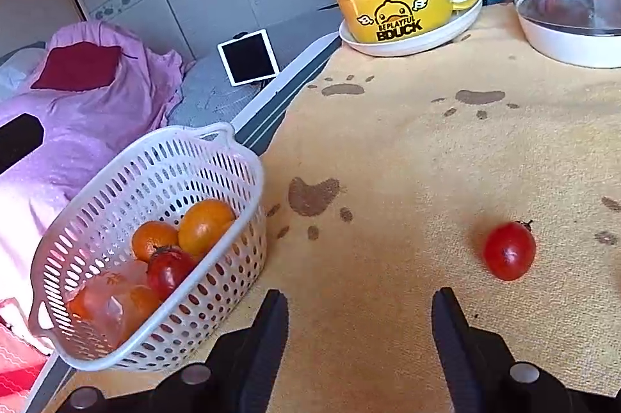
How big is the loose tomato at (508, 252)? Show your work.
Physical span ~ 2.9 cm
Opposite edges: (504, 280), (514, 221)
Span in pixels = sqrt((514 - 504)**2 + (280 - 221)**2) = 60 px
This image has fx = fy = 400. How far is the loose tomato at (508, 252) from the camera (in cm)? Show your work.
Depth = focal length * physical span / span in pixels = 400 * 2.9 / 60 = 19.3 cm
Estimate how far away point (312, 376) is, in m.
0.19
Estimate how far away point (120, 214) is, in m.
0.27
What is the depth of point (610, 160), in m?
0.22
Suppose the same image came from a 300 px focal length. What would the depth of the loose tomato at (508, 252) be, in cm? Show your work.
Depth = focal length * physical span / span in pixels = 300 * 2.9 / 60 = 14.5 cm
